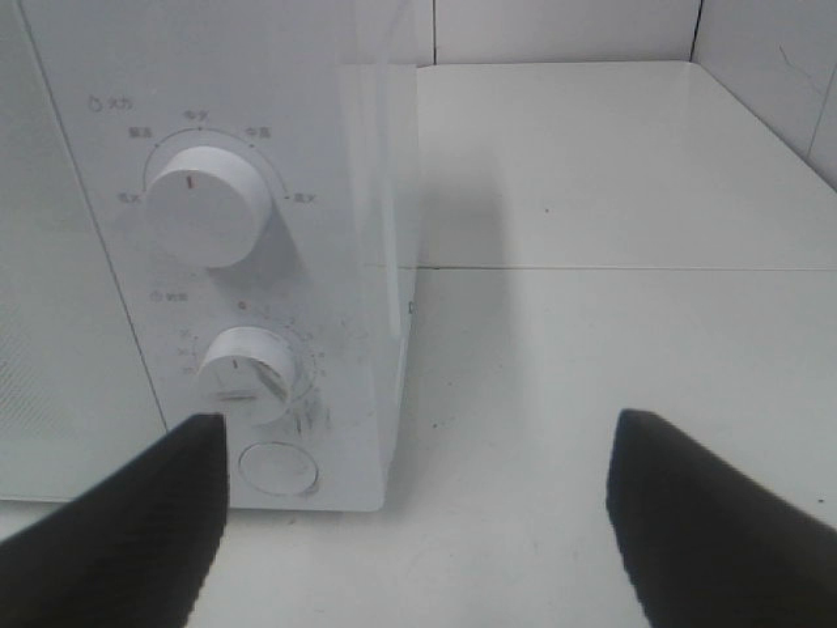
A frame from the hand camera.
distance left right from fingers to the round button near (x=275, y=467)?
Answer:
2.4 inches left.
What distance is the round button near (x=275, y=467) from the camera at?
Answer:
About 11.7 inches.
In image space from the wrist cam, does the gripper go up or down toward the round button near (x=275, y=467)?
Answer:
Down.
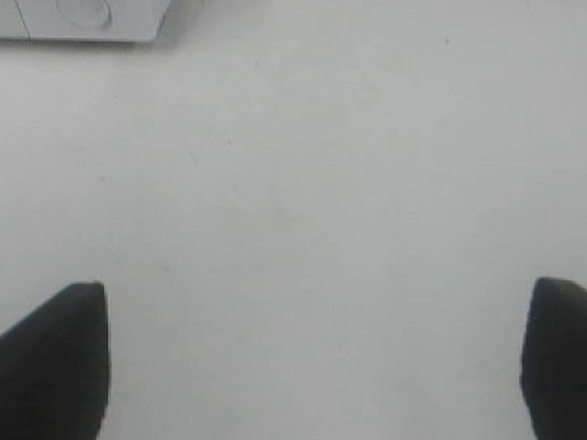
distance left right from fingers to the round button near (x=82, y=7)?
Answer:
6.1 inches left.
What distance is the round button near (x=82, y=7) from the camera at?
Answer:
About 19.9 inches.
